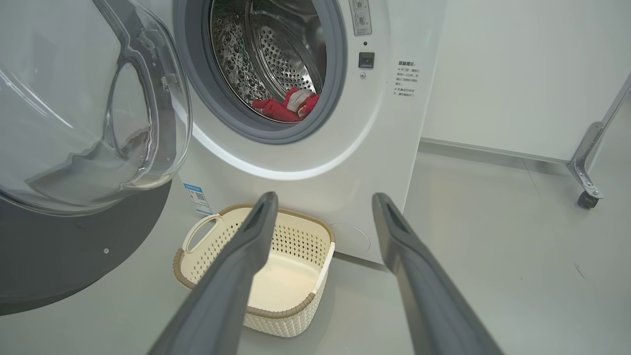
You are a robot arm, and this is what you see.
farther from camera: pixel (416, 25) or pixel (255, 176)?
pixel (255, 176)

Please determine how far apart pixel (357, 142) and pixel (368, 32) are.
155 millimetres

Which of these two is further from the camera: pixel (397, 186), pixel (573, 280)?
pixel (573, 280)

i need the depth for pixel (214, 110)
478 millimetres

How far would I have to move to get from pixel (214, 110) to pixel (397, 186) in a straight line?
374 millimetres

From where this photo was taken, how far away is pixel (368, 32)?
308 millimetres

